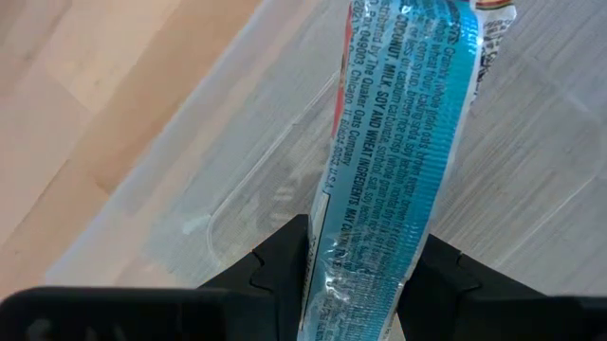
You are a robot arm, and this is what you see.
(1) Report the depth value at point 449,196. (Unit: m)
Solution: 0.146m
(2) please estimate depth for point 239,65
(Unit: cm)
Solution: 15.1cm
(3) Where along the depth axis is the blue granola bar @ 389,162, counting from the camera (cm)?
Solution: 6.4cm
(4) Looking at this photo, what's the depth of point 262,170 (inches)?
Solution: 6.0in
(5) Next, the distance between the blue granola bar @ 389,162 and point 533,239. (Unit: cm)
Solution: 12.4cm
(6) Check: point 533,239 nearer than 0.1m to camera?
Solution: No
